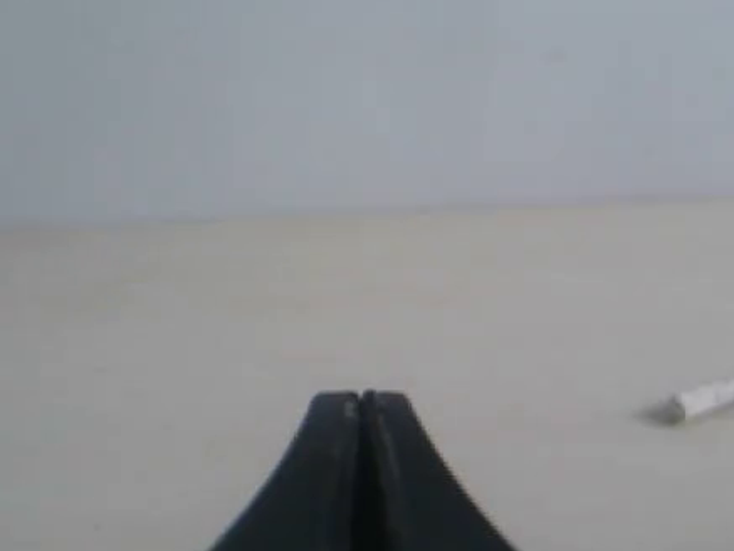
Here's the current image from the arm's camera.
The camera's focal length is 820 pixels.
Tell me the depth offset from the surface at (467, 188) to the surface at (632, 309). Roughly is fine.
approx. -14 cm
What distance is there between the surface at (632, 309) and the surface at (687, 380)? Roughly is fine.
approx. 8 cm
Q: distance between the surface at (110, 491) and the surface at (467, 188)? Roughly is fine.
approx. 39 cm
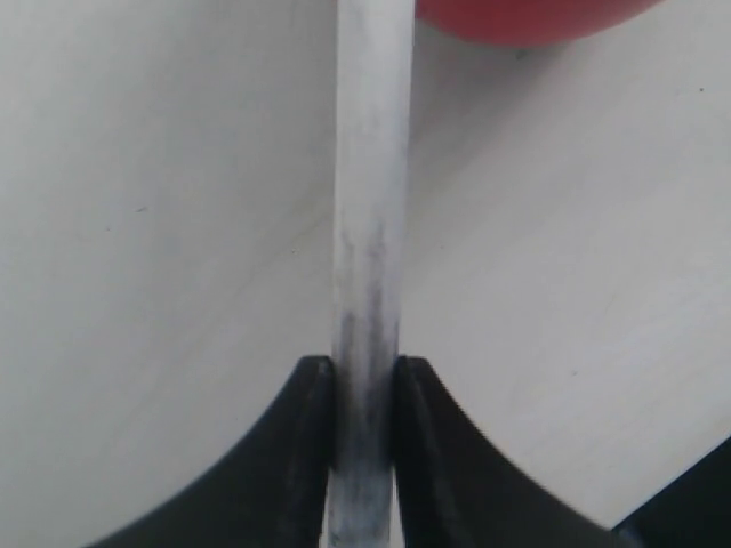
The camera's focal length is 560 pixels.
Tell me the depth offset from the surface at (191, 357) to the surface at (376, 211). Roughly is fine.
approx. -14 cm
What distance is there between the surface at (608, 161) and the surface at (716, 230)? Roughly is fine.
approx. 5 cm
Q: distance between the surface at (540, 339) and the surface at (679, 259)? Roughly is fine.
approx. 7 cm
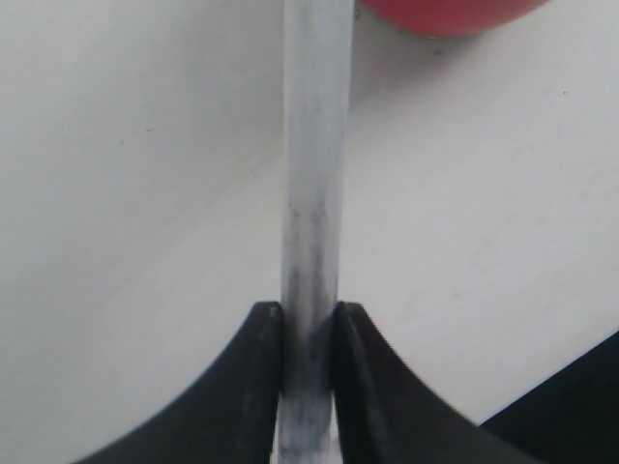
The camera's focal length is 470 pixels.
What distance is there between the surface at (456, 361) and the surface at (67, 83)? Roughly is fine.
approx. 28 cm
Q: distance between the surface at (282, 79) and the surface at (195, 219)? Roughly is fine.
approx. 10 cm
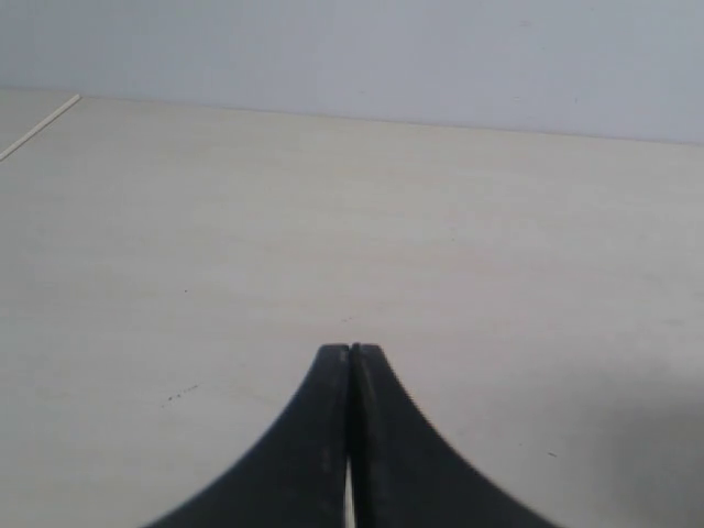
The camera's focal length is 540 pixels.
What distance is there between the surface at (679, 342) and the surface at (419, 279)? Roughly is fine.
approx. 18 cm
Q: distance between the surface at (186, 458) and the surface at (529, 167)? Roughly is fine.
approx. 45 cm
